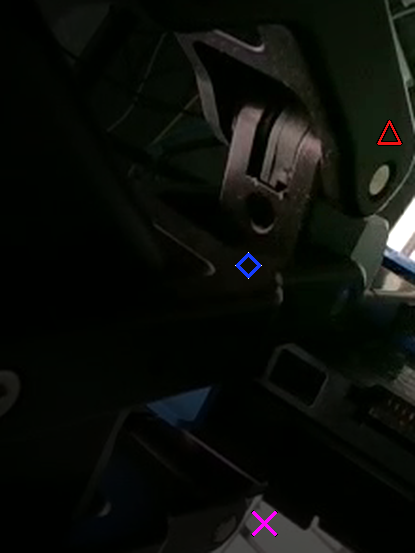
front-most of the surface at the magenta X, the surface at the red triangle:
the surface at the red triangle
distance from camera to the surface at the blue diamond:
0.102 metres
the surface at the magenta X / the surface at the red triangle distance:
0.442 metres
